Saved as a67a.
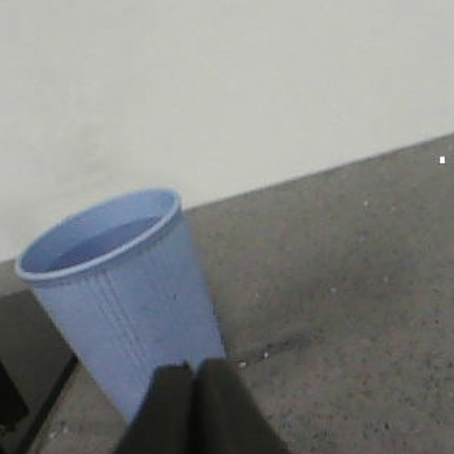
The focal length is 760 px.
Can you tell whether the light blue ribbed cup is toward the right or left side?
left
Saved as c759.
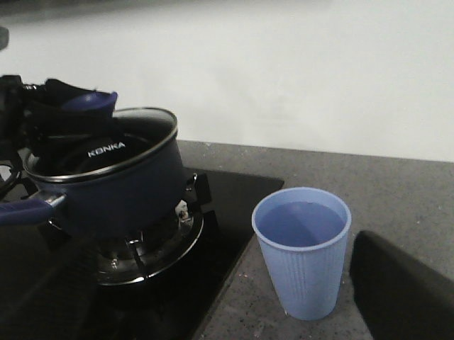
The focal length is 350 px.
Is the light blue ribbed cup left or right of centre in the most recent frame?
right
